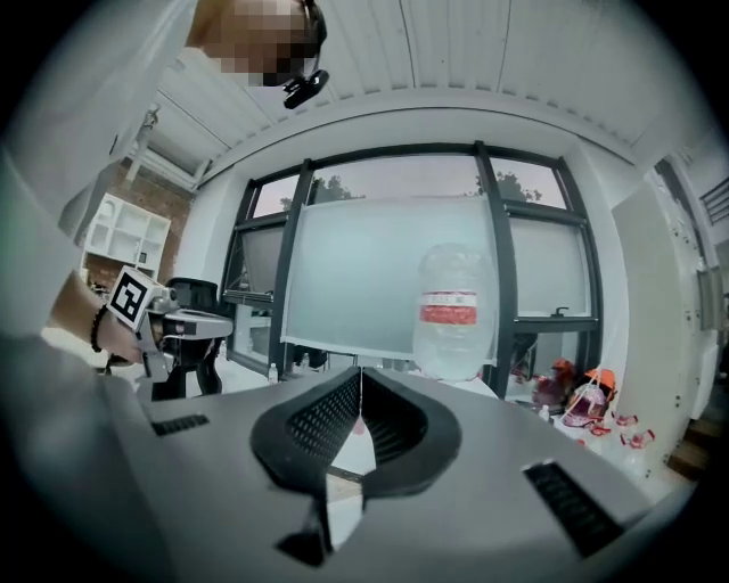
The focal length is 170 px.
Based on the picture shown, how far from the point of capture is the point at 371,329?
1.228m

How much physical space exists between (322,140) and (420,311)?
1812 millimetres

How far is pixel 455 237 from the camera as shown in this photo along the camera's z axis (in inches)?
45.32

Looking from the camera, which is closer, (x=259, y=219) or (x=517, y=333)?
(x=517, y=333)

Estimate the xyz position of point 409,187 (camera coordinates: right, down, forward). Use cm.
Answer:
(39.2, -85.2, 133.2)

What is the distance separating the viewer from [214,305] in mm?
803

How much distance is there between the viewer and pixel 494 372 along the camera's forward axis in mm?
894

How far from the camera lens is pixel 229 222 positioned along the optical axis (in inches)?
65.72

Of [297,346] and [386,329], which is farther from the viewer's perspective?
[297,346]

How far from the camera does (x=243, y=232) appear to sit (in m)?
1.778

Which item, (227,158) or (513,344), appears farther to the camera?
(227,158)

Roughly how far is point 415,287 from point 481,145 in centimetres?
143.3

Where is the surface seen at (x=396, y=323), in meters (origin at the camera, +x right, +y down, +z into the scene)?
(0.234, 0.263, 1.185)

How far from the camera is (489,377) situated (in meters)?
0.945

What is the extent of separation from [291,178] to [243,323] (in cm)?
177.9

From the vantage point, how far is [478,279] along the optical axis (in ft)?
1.558

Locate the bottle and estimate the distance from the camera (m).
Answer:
(451, 312), 0.491 m

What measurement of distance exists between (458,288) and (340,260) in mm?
1031
